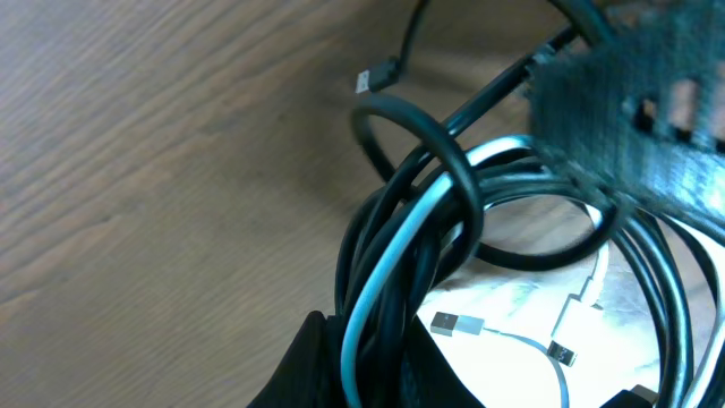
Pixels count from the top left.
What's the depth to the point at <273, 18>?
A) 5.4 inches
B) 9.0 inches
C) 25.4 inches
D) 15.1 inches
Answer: B)
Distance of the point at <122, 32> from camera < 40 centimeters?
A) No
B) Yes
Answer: B)
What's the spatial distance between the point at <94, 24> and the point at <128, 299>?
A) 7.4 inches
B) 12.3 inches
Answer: A)
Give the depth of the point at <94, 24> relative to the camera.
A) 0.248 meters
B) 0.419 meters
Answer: A)
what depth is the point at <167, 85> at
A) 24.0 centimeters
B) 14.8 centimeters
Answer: A)
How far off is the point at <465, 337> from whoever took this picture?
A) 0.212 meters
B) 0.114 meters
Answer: A)
